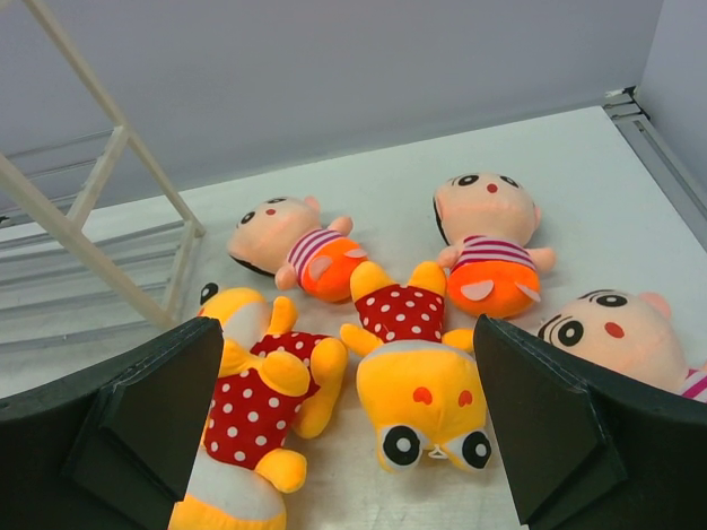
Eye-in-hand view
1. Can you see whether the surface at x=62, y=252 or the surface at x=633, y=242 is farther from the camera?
The surface at x=62, y=252
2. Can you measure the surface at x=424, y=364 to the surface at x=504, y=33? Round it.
50 centimetres
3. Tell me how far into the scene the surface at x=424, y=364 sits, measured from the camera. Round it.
36 centimetres
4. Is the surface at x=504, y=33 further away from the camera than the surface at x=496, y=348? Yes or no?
Yes
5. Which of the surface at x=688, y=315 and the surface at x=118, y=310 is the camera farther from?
The surface at x=118, y=310
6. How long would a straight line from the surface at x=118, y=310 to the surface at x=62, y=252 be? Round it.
20 centimetres
